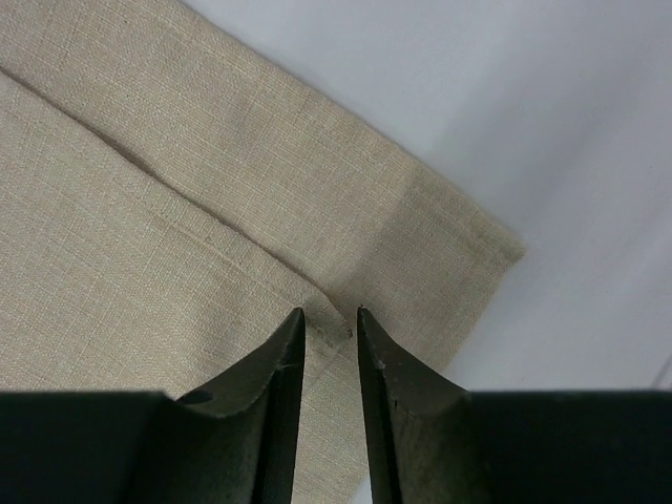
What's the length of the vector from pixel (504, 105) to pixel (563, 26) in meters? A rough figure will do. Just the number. 0.03
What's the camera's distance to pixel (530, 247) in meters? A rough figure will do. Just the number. 0.15
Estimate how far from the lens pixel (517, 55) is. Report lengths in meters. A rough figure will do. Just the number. 0.13
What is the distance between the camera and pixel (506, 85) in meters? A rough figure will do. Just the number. 0.14
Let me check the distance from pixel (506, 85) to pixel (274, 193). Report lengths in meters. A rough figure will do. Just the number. 0.09
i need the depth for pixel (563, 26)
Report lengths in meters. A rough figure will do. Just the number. 0.13
